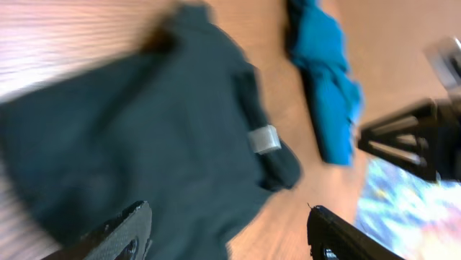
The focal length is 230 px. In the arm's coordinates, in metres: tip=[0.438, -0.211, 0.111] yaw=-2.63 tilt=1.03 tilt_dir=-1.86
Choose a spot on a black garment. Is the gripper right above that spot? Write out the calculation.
Black garment: pixel (128, 134)
Going straight down, the gripper lands at: (118, 196)
Offset right in the image ≈ 0.002 m
Offset up in the image ≈ 0.042 m
Image right, in the arm's axes = (cos(yaw), sin(yaw)) = (cos(-2.63), sin(-2.63)) = (-0.872, -0.490)
Image up, in the arm's axes = (-sin(yaw), cos(yaw)) = (0.490, -0.872)
Move = offset right × image right + offset up × image up = 0.002 × (-0.872, -0.490) + 0.042 × (0.490, -0.872) = (0.019, -0.038) m
Target = tip + move = (0.438, -0.211) + (0.019, -0.038) = (0.457, -0.249) m
Length of the move = √(0.019² + (-0.038)²) = 0.042 m
Lined up (within 0.02 m)? 0.042 ≥ 0.02, so no
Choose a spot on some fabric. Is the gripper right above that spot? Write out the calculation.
Fabric: pixel (333, 93)
Going straight down, the gripper lands at: (118, 196)
Offset right in the image ≈ 0.403 m
Offset up in the image ≈ 0.178 m
Image right, in the arm's axes = (cos(yaw), sin(yaw)) = (cos(-2.63), sin(-2.63)) = (-0.872, -0.490)
Image up, in the arm's axes = (-sin(yaw), cos(yaw)) = (0.490, -0.872)
Move = offset right × image right + offset up × image up = 0.403 × (-0.872, -0.490) + 0.178 × (0.490, -0.872) = (-0.264, -0.353) m
Target = tip + move = (0.438, -0.211) + (-0.264, -0.353) = (0.174, -0.564) m
Length of the move = √((-0.264)² + (-0.353)²) = 0.441 m
Lined up (within 0.02 m)? 0.441 ≥ 0.02, so no
